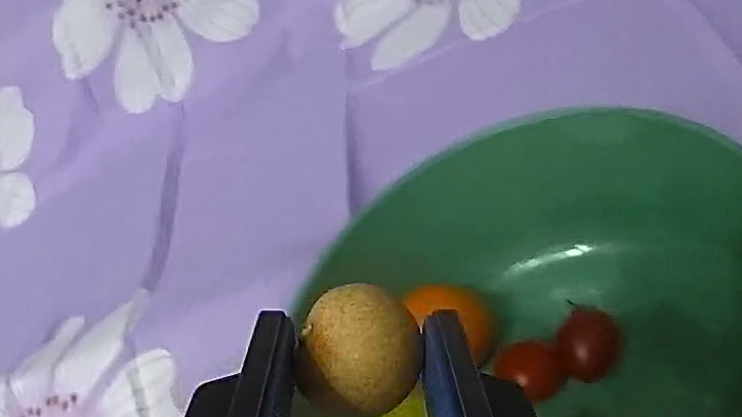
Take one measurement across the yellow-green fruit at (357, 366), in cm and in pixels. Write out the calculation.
True span ≈ 2.5 cm
Edge pixels: (347, 413), (375, 286)
Apparent span = √((375 - 347)² + (413 - 286)²) = 130 px
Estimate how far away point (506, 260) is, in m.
0.290
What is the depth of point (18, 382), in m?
0.387
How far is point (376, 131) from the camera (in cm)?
42.8
